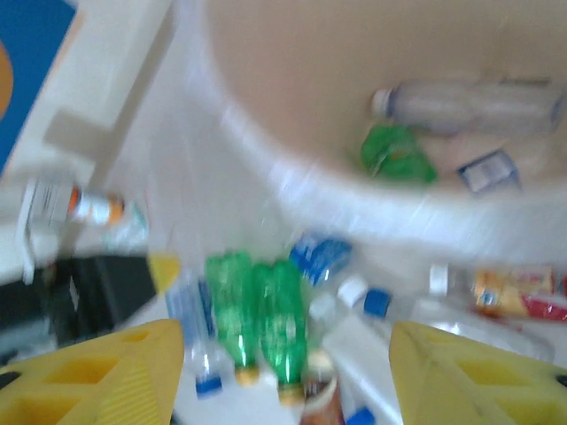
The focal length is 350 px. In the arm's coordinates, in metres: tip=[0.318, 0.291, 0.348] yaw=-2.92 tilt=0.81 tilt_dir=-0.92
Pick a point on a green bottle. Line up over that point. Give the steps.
Green bottle: at (395, 153)
Spot straight below the gripper: (400, 312)
Error right in the image ≈ 0.008 m
Error up in the image ≈ 0.160 m
Image right, in the arm's axes = (cos(yaw), sin(yaw)) = (cos(-2.92), sin(-2.92)) = (-0.976, -0.220)
Image up, in the arm's axes = (-sin(yaw), cos(yaw)) = (0.220, -0.976)
Move = error right * image right + error up * image up = 0.008 * (-0.976, -0.220) + 0.160 * (0.220, -0.976) = (0.027, -0.158) m
Target = tip + move = (0.318, 0.291) + (0.027, -0.158) = (0.345, 0.133) m
Length of the move = sqrt(0.027^2 + (-0.158)^2) = 0.160 m
Lined up before the move (within 0.02 m)? 0.160 >= 0.02, so no
